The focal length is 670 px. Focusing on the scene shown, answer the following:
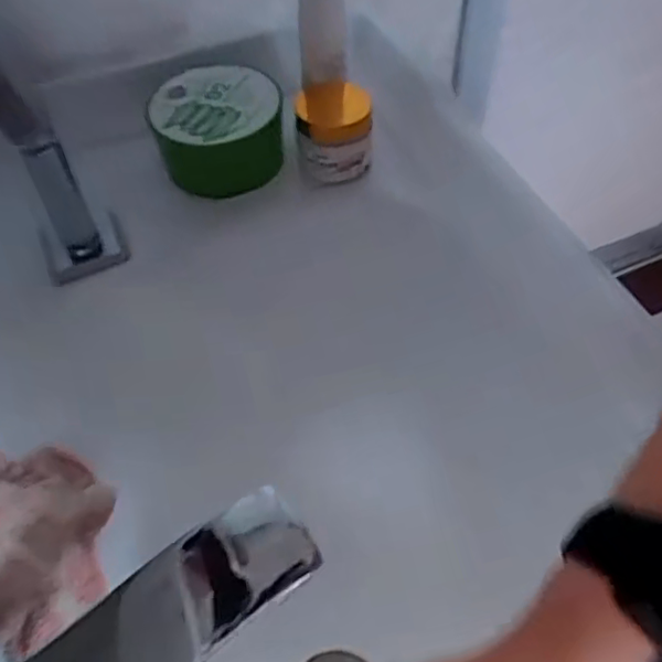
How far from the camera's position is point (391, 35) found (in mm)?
746

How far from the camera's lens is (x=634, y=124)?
1200mm

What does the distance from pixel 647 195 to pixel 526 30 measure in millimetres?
556

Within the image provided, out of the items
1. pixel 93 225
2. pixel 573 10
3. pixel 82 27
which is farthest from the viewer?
pixel 573 10

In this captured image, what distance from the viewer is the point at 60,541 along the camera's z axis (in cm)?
34.0

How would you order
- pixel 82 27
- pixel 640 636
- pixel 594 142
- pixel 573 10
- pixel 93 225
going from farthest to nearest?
pixel 594 142 → pixel 573 10 → pixel 82 27 → pixel 93 225 → pixel 640 636

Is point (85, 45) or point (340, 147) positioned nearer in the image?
point (340, 147)

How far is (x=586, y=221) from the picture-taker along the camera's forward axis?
1309 millimetres

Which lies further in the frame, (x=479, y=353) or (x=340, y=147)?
(x=479, y=353)

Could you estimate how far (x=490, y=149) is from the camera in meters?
1.083

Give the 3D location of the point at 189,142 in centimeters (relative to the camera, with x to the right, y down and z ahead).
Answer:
(-10.4, -13.8, 49.4)

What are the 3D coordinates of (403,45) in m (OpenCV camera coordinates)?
(0.084, -0.332, 0.782)

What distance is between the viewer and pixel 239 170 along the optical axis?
1.763 feet

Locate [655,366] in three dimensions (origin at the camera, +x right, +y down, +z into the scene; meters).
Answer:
(0.462, 0.051, 0.956)

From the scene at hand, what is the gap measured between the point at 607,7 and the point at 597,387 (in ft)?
1.832

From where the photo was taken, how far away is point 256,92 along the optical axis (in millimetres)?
540

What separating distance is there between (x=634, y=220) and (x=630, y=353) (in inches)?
20.86

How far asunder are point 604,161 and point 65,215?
1043mm

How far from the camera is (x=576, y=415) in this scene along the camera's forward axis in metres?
0.948

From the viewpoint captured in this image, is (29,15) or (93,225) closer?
(93,225)

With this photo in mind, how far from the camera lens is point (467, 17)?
817 millimetres

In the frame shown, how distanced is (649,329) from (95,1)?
2.613 feet

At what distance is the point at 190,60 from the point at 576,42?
0.681 metres
